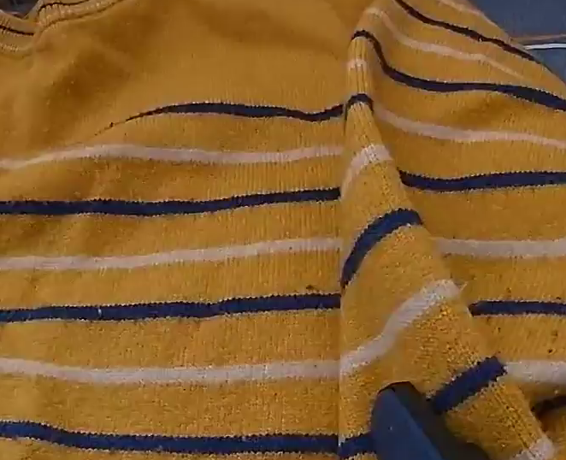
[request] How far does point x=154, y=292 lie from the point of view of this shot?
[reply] In camera coordinates, point x=154, y=292 has a depth of 15.3 centimeters.
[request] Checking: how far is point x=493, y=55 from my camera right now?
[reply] From the lens, point x=493, y=55 is about 18.4 centimeters away.
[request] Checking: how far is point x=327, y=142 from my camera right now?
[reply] The camera sees point x=327, y=142 at a depth of 18.7 centimeters.
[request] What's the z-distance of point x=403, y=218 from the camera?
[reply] The range from the camera to point x=403, y=218 is 12.6 centimeters.
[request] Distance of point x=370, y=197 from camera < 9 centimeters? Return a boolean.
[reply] False
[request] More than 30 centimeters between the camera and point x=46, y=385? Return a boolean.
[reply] False
